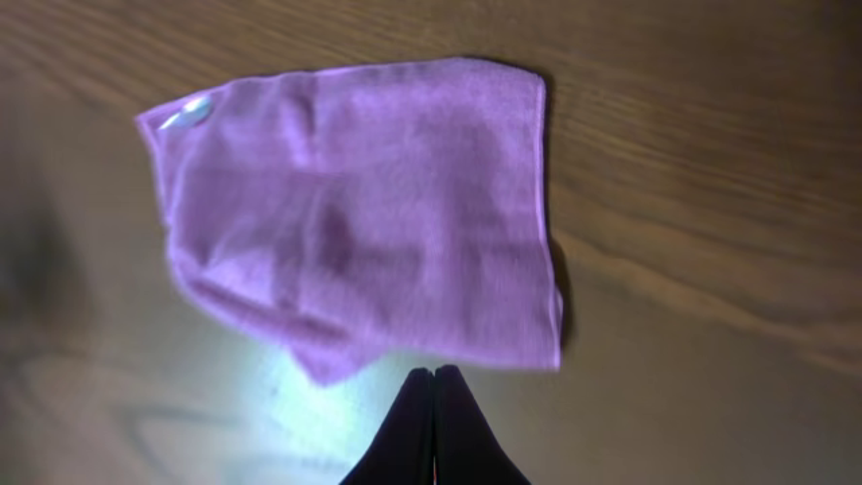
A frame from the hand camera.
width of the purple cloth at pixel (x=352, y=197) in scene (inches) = 10
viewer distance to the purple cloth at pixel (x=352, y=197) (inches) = 11
